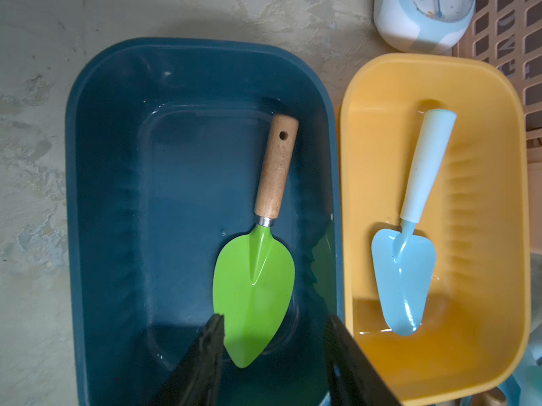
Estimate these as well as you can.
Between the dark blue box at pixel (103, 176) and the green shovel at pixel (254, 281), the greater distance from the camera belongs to the green shovel.
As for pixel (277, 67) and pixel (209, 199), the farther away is pixel (209, 199).
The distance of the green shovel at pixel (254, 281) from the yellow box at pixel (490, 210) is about 9 inches.
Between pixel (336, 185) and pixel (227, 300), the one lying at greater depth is pixel (227, 300).
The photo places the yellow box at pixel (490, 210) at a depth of 8 inches.
